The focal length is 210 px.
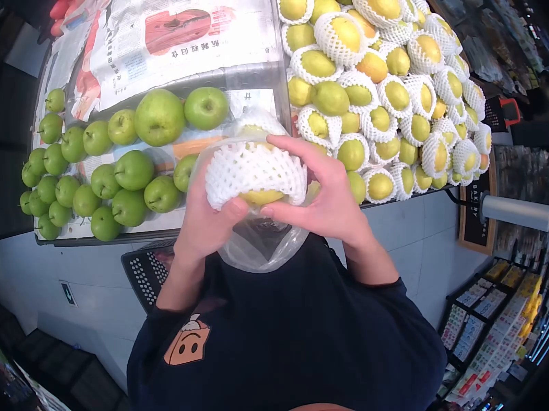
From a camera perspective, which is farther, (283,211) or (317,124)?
(317,124)

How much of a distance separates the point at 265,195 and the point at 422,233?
1.962 m

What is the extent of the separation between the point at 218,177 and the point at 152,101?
8.96 inches

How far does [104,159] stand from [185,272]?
340mm

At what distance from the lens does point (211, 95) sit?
1.009ft

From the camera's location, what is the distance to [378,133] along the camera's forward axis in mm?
362

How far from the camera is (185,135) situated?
0.374 meters

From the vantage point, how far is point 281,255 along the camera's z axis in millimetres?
246

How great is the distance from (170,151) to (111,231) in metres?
0.219

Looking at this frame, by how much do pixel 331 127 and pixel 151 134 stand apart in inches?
12.45

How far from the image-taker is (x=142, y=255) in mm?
967

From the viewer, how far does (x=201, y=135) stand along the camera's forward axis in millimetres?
382

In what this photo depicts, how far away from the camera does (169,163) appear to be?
39.0 centimetres

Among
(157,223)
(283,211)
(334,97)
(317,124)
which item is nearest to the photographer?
(283,211)

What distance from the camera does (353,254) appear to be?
282 millimetres

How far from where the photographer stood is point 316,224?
22.3 cm

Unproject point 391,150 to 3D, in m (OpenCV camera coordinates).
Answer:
(0.250, -0.113, 0.392)

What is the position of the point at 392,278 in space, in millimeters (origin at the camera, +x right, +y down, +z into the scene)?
(206, 128, 314)

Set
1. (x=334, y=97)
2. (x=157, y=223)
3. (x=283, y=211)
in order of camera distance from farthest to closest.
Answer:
(x=157, y=223), (x=334, y=97), (x=283, y=211)

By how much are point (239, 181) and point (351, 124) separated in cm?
29.9

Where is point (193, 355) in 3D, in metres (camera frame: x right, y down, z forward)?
(-0.080, 0.159, 0.168)
